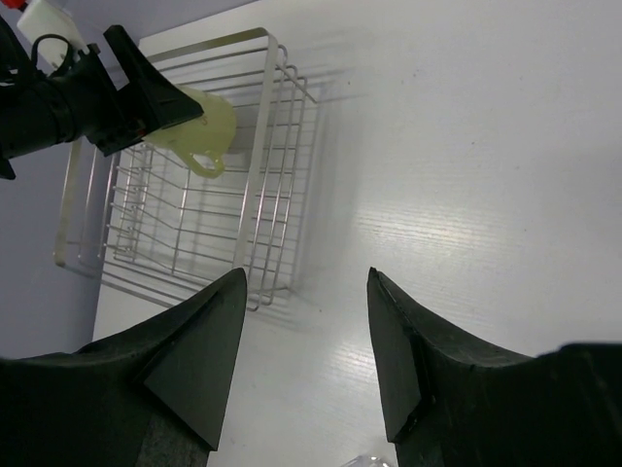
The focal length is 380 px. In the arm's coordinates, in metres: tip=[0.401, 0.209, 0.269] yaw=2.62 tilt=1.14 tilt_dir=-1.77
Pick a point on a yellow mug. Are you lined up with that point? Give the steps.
Yellow mug: pixel (206, 135)
Where the gripper would land, going straight down: (469, 286)
Gap right in the image ≈ -0.285 m
Gap up in the image ≈ 0.189 m
Image right, in the arm's axes = (cos(yaw), sin(yaw)) = (cos(2.62), sin(2.62)) = (-0.867, 0.498)
Image up, in the arm's axes = (-sin(yaw), cos(yaw)) = (-0.498, -0.867)
Move = gap right × image right + gap up × image up = -0.285 × (-0.867, 0.498) + 0.189 × (-0.498, -0.867) = (0.153, -0.306) m
Target = tip + move = (0.401, 0.209) + (0.153, -0.306) = (0.554, -0.097) m
Length of the move = √(0.153² + (-0.306)²) = 0.342 m
Lined up (within 0.02 m)? 0.342 ≥ 0.02, so no
